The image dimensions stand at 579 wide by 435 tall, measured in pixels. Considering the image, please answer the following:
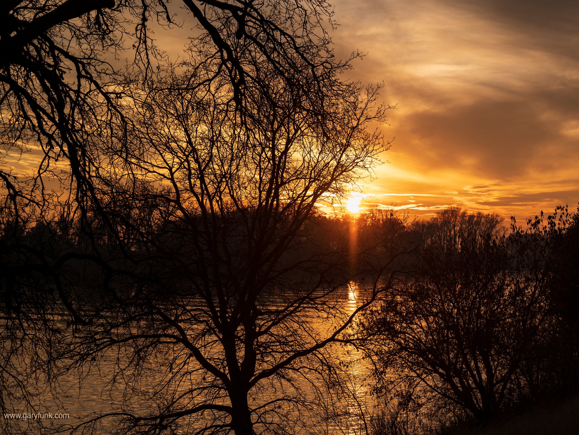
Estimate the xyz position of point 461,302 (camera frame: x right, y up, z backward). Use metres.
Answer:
(6.16, -3.06, -17.11)

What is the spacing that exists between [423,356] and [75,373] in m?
19.8

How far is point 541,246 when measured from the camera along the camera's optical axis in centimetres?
1924

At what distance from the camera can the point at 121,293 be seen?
1280 cm

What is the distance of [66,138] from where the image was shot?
228 inches

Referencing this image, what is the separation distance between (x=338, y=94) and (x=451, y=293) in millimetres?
11756

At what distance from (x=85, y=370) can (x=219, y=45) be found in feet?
91.2

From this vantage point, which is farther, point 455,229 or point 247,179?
point 455,229

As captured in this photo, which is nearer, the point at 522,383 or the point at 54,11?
the point at 54,11

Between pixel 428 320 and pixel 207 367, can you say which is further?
pixel 428 320

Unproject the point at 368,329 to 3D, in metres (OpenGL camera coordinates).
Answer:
(2.82, -4.00, -17.11)

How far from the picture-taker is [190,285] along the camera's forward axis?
1561 cm

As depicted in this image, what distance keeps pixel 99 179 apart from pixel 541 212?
18.7 metres

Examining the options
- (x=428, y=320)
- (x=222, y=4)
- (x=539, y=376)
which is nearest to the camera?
(x=222, y=4)

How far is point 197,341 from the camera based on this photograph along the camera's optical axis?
44.4 ft

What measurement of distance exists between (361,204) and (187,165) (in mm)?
5443

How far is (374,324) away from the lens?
17468 millimetres

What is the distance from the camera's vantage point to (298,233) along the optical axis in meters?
15.0

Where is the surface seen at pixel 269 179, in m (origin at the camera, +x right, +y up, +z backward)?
(-0.56, 1.05, -13.33)

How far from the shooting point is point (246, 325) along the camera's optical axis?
1248 cm

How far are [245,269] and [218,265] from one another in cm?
104

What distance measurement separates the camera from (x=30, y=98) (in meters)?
6.24

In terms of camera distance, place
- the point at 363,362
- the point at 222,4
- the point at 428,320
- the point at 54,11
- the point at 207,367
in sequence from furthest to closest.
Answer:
the point at 363,362, the point at 428,320, the point at 207,367, the point at 222,4, the point at 54,11
